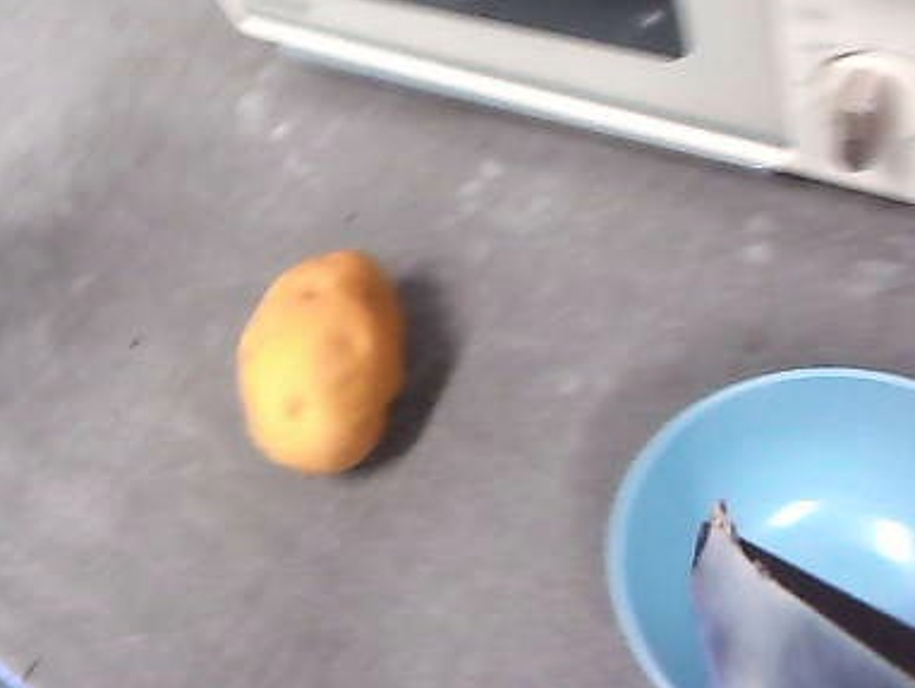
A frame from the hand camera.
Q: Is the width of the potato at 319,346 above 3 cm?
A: Yes
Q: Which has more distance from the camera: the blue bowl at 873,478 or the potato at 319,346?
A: The potato
